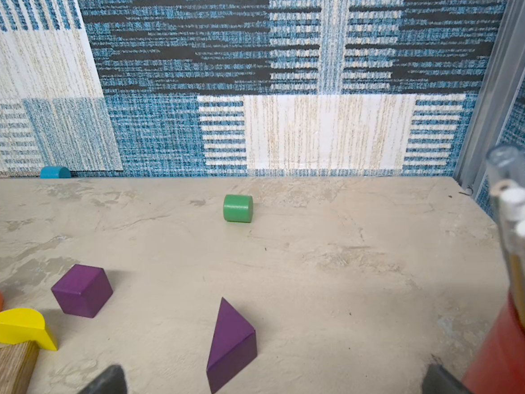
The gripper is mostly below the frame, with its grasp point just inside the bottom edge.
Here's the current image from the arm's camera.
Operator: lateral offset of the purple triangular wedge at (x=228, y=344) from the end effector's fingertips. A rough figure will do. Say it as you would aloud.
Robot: left three centimetres
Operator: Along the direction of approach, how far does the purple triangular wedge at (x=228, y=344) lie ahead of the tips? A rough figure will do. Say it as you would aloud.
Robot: eight centimetres
